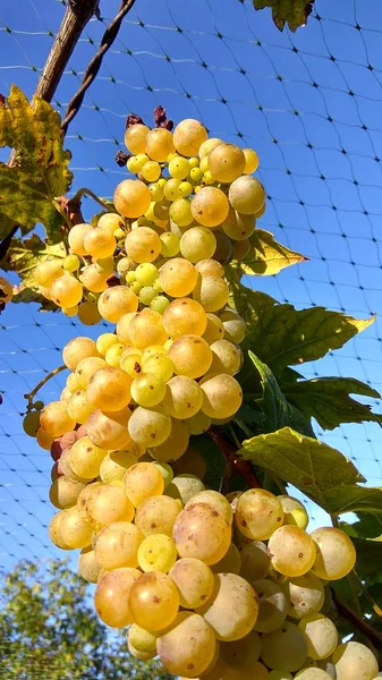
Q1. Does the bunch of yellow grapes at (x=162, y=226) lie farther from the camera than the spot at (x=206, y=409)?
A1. yep

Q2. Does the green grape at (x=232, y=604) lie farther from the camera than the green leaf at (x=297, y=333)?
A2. nope

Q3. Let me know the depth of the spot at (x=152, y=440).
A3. 24.8 centimetres

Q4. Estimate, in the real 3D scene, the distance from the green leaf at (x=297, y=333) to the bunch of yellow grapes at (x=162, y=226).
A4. 5.8 centimetres

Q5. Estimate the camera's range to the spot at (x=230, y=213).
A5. 29.3 centimetres

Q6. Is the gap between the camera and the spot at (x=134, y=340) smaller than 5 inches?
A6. nope

